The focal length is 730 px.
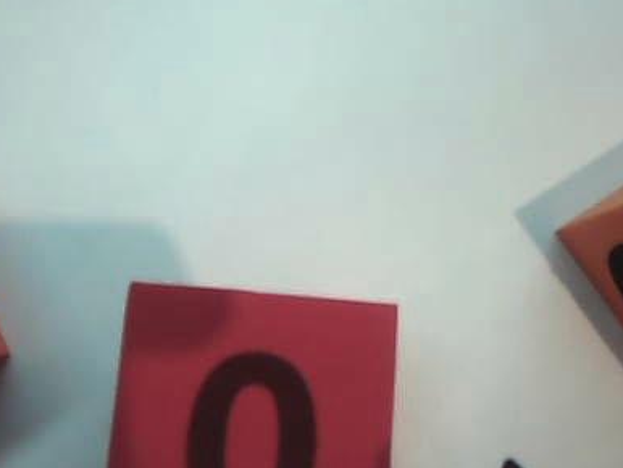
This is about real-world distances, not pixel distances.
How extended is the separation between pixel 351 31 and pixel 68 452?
0.424 ft

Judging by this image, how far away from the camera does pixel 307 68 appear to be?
0.195 m

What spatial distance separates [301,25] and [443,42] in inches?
1.54

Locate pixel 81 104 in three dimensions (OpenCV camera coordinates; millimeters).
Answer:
(-61, -34, 191)

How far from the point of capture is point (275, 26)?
0.197 m

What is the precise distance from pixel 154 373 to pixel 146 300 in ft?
0.043

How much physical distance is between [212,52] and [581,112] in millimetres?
101

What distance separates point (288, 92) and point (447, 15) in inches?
1.95

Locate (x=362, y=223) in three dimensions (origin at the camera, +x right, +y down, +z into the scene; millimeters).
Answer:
(13, -3, 190)

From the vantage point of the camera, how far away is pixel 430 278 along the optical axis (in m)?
0.189

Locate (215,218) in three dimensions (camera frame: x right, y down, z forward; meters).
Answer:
(-0.025, -0.004, 0.188)

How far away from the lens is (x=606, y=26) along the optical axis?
0.661ft

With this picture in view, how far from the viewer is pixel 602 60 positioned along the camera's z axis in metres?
0.200

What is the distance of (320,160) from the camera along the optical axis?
19.2 cm

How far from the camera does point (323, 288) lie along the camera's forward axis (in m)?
0.188

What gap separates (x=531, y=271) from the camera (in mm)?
191

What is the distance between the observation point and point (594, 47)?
0.200 meters

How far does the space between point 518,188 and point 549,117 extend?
0.022 m
